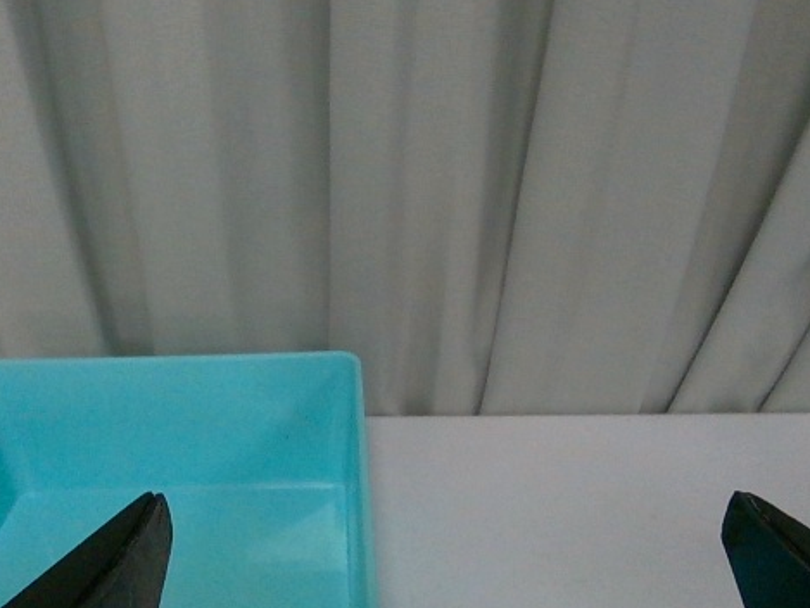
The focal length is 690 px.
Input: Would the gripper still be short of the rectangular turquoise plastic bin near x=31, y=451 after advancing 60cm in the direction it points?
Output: No.
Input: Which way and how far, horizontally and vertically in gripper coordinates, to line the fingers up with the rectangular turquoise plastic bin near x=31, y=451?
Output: You'd move 23.1cm to the left and 20.9cm down.
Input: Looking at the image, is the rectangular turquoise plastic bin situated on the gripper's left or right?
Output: Left, I think.
